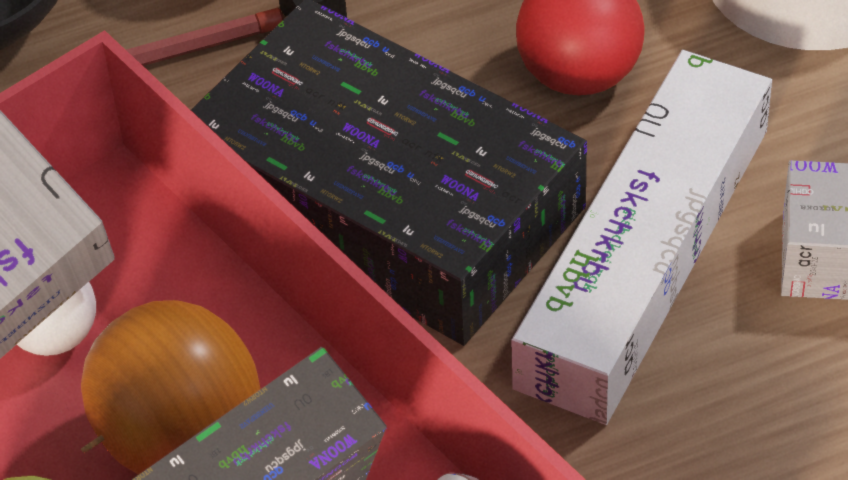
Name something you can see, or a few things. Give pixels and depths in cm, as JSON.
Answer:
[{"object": "box", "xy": [640, 237], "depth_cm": 108.8}]

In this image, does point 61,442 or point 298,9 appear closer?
point 61,442

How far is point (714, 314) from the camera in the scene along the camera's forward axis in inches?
43.62

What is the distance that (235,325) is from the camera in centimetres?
111.2

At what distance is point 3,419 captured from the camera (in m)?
1.084

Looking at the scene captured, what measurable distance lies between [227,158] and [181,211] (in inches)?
3.30

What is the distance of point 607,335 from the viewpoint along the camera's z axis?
1055 mm

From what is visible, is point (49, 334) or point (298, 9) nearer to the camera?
point (49, 334)

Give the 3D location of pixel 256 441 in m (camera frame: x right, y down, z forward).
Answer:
(-0.062, 0.074, 0.904)

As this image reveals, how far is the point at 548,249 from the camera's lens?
44.64 inches

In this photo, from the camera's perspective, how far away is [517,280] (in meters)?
1.119

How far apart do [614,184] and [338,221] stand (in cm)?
12.6

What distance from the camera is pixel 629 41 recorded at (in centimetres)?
116.1

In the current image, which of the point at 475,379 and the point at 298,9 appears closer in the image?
the point at 475,379

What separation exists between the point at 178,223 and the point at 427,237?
137 mm

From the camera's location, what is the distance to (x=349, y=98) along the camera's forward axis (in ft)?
3.717

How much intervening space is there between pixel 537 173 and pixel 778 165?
0.132 meters

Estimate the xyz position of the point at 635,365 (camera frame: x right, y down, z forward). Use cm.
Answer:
(9.4, 5.5, 108.4)
